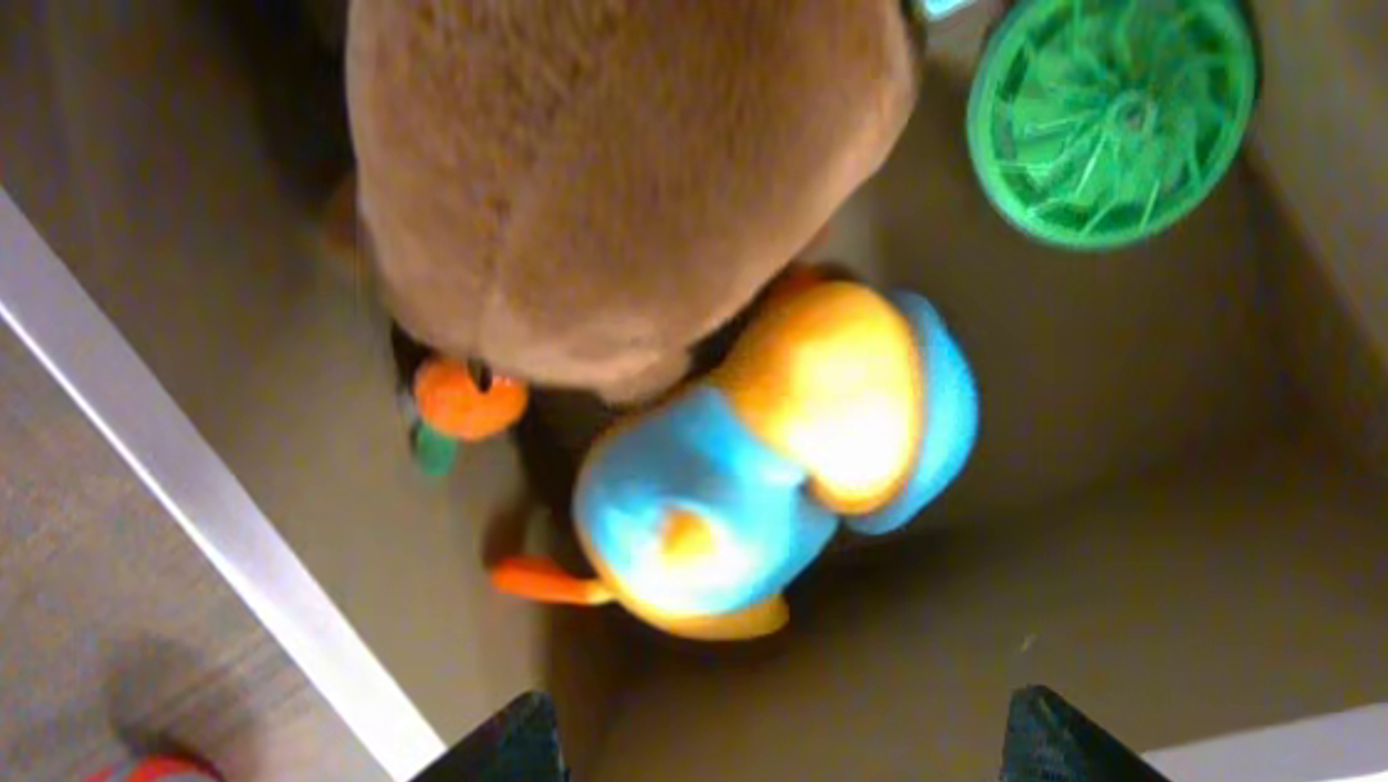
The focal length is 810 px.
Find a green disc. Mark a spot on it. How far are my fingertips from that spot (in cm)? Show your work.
Where the fingertips would meet: pixel (783, 731), depth ~ 9.5 cm
Green disc: pixel (1117, 77), depth ~ 14.7 cm
Ahead = object depth - fingertip depth = 14.7 - 9.5 = 5.2 cm
Right of the fingertips ~ 6.1 cm
Down from the fingertips ~ -10.2 cm
Straight-line distance = sqrt(ahead**2 + right**2 + down**2) = sqrt(5.2**2 + 6.1**2 + (-10.2)**2) = 13.0 cm
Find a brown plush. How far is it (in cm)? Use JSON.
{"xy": [617, 147], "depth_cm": 12.2}
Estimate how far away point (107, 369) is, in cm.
12.0
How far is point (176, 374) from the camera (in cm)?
12.7
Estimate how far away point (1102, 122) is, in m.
0.150
